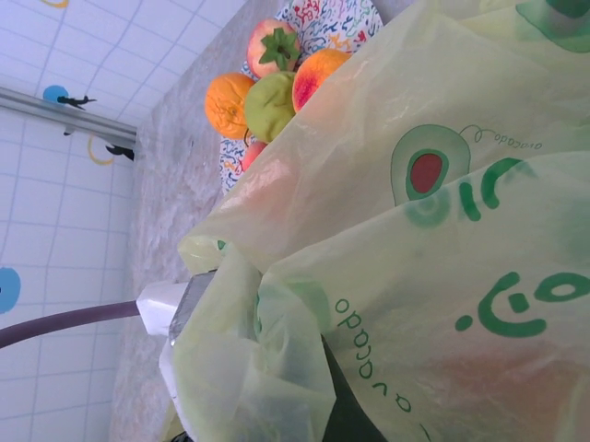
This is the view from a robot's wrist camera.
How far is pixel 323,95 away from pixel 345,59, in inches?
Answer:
3in
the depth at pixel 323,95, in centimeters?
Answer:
20cm
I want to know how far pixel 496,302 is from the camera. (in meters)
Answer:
0.14m
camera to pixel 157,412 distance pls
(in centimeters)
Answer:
53cm
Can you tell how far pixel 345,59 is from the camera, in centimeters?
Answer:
26cm
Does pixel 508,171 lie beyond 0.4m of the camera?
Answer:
no
